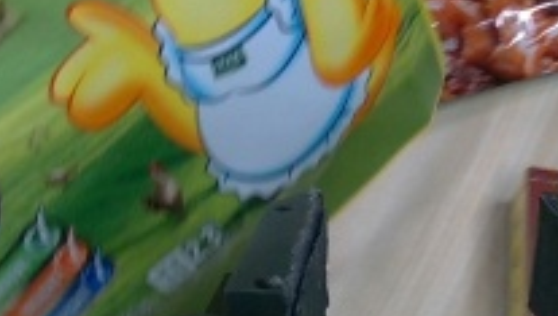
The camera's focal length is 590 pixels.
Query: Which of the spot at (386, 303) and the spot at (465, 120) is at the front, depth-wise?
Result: spot at (386, 303)
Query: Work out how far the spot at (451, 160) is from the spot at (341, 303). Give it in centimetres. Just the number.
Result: 6.4
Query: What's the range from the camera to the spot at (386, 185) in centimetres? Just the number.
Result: 19.1
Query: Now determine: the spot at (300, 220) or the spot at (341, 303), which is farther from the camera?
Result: spot at (341, 303)
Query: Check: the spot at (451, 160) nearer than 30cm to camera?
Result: yes
